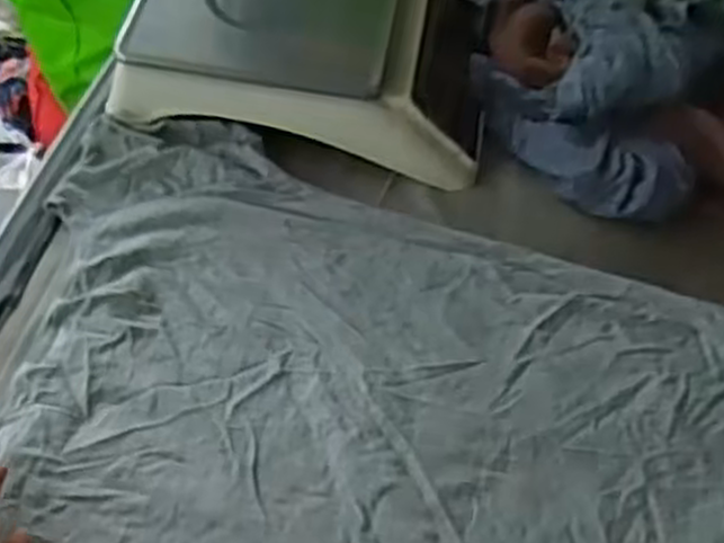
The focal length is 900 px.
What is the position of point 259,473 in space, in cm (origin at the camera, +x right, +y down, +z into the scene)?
(-6.9, 13.7, 59.8)

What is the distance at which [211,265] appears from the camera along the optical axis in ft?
2.366

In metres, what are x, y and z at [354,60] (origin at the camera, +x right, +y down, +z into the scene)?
(-0.009, -0.175, 0.779)

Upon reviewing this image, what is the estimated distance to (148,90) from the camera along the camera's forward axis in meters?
0.790

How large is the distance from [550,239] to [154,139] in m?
0.349

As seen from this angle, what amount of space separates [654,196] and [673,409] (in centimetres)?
20.1

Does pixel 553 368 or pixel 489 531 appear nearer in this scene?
pixel 489 531

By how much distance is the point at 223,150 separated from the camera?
786mm

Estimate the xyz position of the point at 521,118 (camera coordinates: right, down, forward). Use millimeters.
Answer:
(137, -132, 838)

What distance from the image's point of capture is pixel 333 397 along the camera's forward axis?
0.650 metres

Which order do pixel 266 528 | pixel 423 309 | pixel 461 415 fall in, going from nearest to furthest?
pixel 266 528, pixel 461 415, pixel 423 309

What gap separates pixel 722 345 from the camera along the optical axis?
0.728 m

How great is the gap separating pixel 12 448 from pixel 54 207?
0.230 m

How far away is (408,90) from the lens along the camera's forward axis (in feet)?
2.566

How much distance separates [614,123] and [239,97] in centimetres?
32.8

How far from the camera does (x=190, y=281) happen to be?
27.94 inches

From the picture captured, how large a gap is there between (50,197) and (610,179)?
475 millimetres

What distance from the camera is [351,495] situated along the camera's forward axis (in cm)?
59.9

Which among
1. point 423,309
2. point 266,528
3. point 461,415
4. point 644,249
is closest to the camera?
point 266,528

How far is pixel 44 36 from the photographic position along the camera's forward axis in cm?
142.3

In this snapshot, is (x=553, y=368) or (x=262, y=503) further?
(x=553, y=368)

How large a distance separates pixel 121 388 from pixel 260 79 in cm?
30.6

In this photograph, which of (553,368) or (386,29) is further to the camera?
(386,29)
